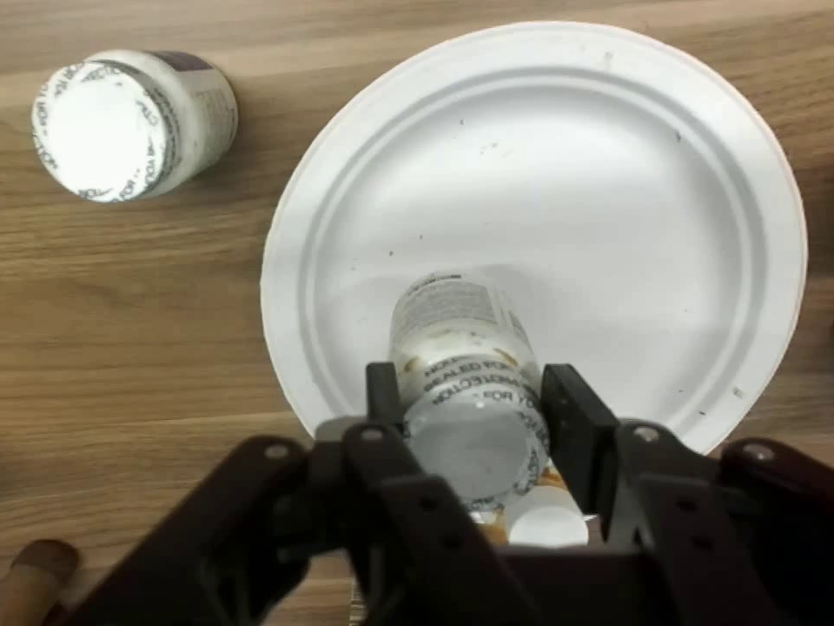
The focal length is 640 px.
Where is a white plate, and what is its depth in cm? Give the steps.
Pixel: (552, 157)
Opposite edges: (274, 219), (805, 245)
Size in the image = √((805 - 274)² + (245 - 219)²) = 532 px
Real size ≈ 20.5 cm
Depth = focal length × real size / size in the image = 640 × 20.5 / 532 = 24.7 cm
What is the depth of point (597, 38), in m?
0.225
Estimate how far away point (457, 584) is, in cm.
7.8
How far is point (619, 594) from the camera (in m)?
0.087
